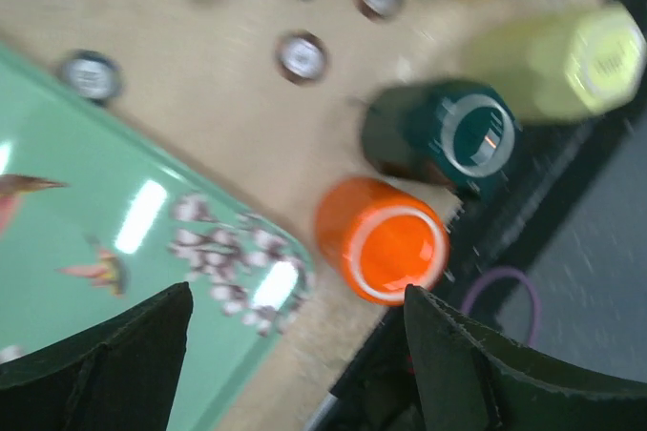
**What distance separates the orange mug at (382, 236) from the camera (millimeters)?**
286 mm

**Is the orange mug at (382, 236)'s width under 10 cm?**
Yes

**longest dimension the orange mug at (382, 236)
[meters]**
0.111 m

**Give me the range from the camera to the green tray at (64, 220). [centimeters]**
31.1 cm

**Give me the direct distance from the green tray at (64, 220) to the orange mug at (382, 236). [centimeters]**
24.0 cm

